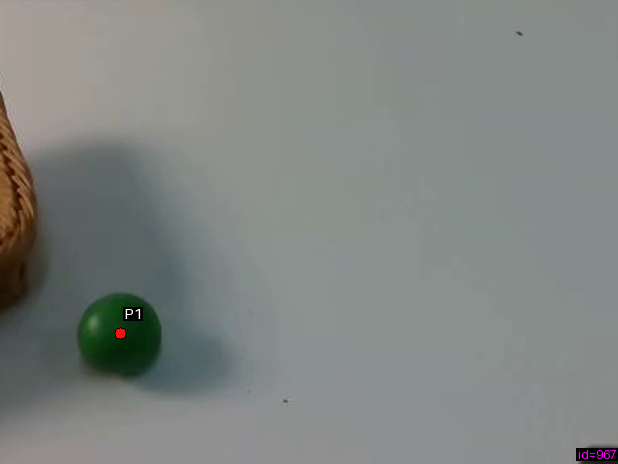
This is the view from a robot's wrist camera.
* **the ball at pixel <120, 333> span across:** 1.7 inches
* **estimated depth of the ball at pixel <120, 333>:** 18.0 inches
